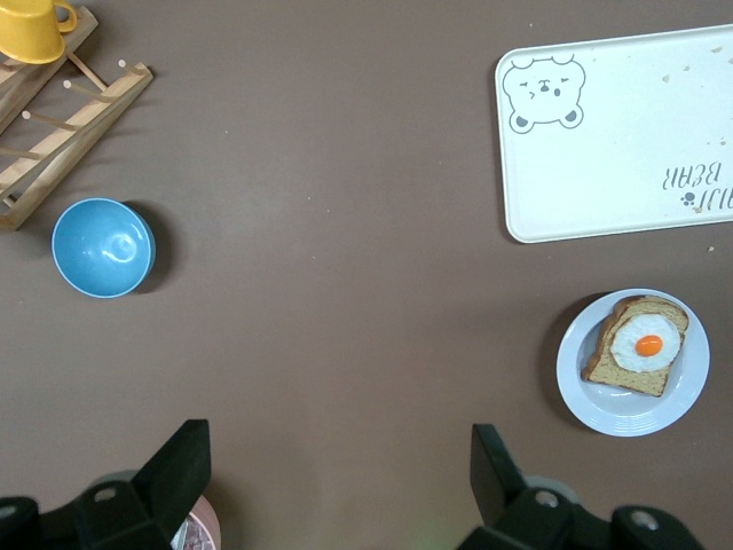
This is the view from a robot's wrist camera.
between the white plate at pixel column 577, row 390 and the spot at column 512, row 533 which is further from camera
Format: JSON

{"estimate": "white plate at pixel column 577, row 390"}

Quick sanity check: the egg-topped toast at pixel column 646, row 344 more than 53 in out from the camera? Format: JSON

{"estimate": false}

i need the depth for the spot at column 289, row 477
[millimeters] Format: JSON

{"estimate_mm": 691}

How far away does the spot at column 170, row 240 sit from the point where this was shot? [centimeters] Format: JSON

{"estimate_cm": 65}

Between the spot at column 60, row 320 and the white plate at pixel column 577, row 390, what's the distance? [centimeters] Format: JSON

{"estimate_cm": 78}

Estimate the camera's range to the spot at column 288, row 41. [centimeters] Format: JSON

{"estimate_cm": 62}

